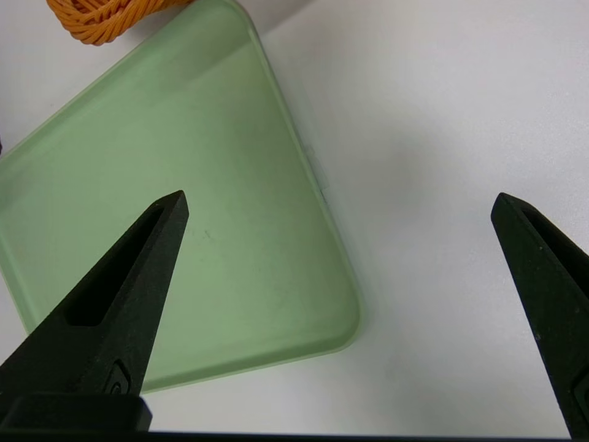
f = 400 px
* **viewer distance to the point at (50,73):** 38 cm.
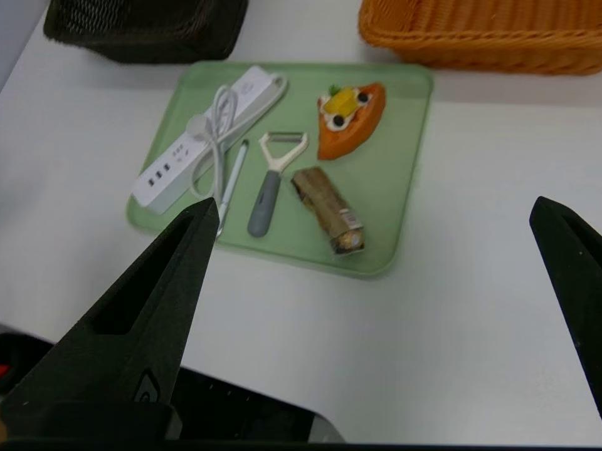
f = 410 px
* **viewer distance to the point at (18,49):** 84 cm.
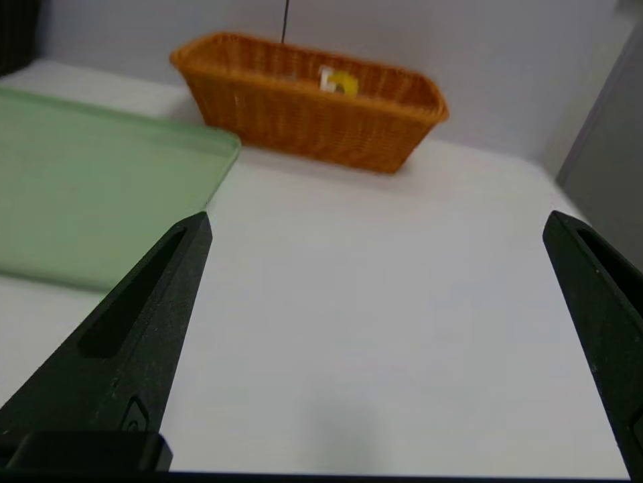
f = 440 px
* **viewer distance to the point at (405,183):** 50 cm.
